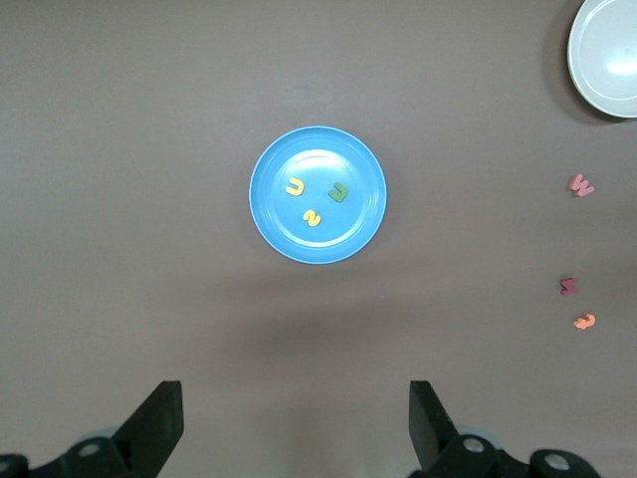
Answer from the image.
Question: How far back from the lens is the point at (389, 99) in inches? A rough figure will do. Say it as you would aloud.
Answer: Twenty-two inches

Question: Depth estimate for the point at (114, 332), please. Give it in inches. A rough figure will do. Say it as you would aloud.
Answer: Twenty-four inches

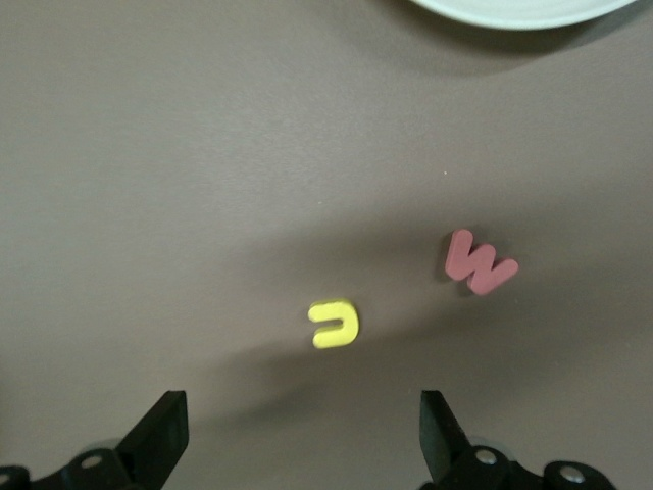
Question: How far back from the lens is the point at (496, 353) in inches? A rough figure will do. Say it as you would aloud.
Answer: Eight inches

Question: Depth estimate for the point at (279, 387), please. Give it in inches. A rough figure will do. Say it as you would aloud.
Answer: Nine inches

